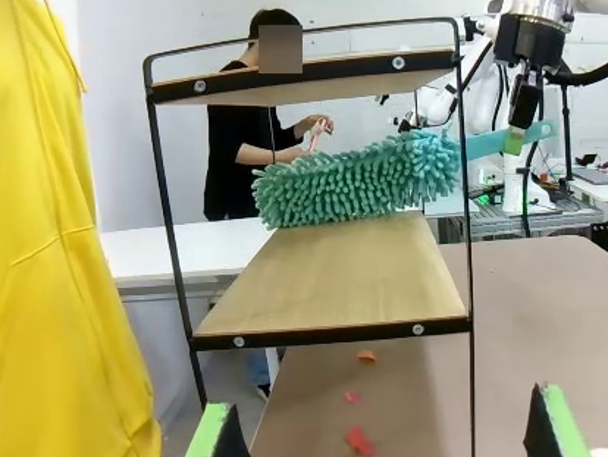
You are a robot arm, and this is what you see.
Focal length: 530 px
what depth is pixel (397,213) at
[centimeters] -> 71.5 cm
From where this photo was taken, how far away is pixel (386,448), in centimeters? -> 46.7 cm
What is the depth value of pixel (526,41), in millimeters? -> 606 mm
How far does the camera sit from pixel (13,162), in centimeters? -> 47.0 cm
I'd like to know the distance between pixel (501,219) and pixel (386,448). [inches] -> 67.8 in
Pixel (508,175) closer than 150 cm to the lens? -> no
